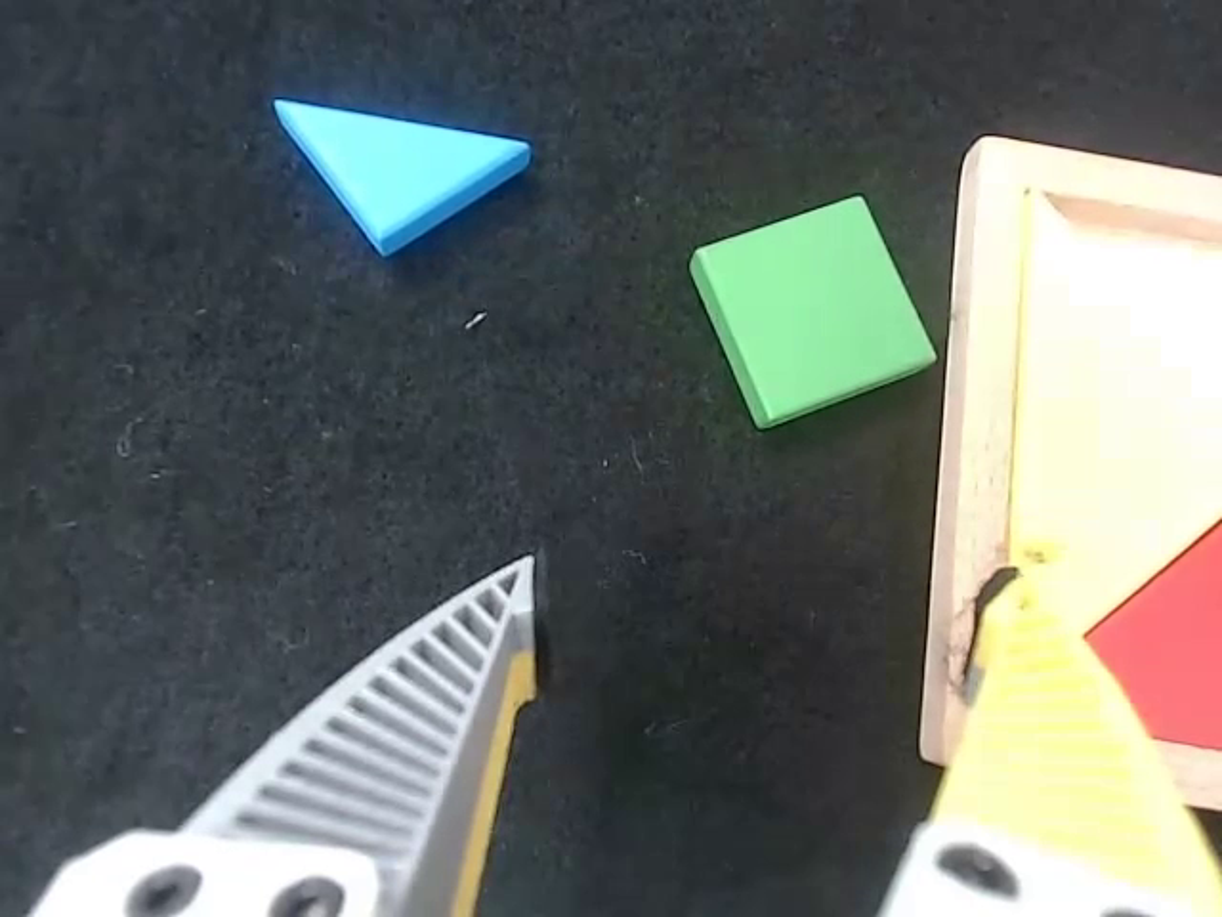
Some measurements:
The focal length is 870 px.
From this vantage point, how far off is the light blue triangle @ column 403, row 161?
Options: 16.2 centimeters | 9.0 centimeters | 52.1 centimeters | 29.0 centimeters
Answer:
16.2 centimeters
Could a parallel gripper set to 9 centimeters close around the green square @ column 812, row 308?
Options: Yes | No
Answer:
Yes
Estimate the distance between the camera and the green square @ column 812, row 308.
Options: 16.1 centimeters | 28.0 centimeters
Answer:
16.1 centimeters
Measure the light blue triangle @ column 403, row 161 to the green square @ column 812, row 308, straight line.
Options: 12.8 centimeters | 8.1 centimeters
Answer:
8.1 centimeters
